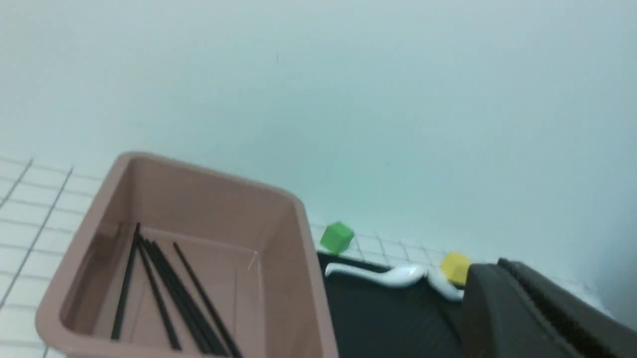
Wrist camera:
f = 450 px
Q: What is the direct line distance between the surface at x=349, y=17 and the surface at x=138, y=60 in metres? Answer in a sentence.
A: A straight line from the surface at x=349, y=17 to the surface at x=138, y=60 would be 0.267 meters long.
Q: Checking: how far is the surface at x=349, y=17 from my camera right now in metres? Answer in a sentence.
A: The distance between the lens and the surface at x=349, y=17 is 0.571 meters.
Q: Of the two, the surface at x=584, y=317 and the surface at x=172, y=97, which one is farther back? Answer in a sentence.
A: Out of the surface at x=584, y=317 and the surface at x=172, y=97, the one further from the camera is the surface at x=172, y=97.
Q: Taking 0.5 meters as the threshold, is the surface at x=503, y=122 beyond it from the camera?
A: Yes.
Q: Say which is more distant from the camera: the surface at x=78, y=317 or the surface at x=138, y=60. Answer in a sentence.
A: Of the surface at x=78, y=317 and the surface at x=138, y=60, the more distant from the viewpoint is the surface at x=138, y=60.
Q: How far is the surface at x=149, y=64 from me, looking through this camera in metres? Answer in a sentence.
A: The distance between the lens and the surface at x=149, y=64 is 0.558 meters.
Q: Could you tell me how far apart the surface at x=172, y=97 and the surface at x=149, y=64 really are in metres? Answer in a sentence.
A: The real-world distance between the surface at x=172, y=97 and the surface at x=149, y=64 is approximately 0.048 meters.
